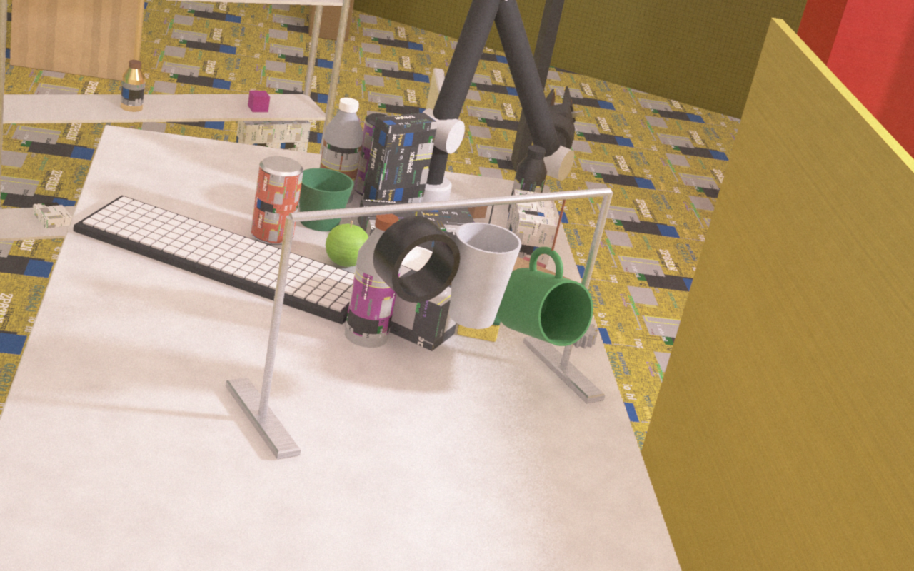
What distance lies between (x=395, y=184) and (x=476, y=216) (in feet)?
0.540

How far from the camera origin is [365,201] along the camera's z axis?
2.209m

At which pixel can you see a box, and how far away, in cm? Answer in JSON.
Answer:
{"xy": [533, 225], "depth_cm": 217.4}

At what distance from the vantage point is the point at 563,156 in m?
2.406

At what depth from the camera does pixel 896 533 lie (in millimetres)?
1753

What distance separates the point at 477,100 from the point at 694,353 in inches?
97.18

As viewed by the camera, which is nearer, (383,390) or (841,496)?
(383,390)

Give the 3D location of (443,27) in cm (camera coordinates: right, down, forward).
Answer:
(-5.2, -102.4, 547.1)

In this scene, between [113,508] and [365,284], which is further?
[365,284]

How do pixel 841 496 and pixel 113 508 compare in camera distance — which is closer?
pixel 113 508

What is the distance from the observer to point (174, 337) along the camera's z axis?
181.7 centimetres

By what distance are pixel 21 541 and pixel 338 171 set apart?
36.81 inches

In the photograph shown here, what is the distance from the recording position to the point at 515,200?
5.625ft

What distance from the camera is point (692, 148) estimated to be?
4.878 meters

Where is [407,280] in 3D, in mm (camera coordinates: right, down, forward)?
(-61, -7, 1685)

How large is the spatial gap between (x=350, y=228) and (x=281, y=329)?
0.781ft

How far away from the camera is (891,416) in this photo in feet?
5.917

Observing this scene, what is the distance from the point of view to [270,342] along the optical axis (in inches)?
64.19
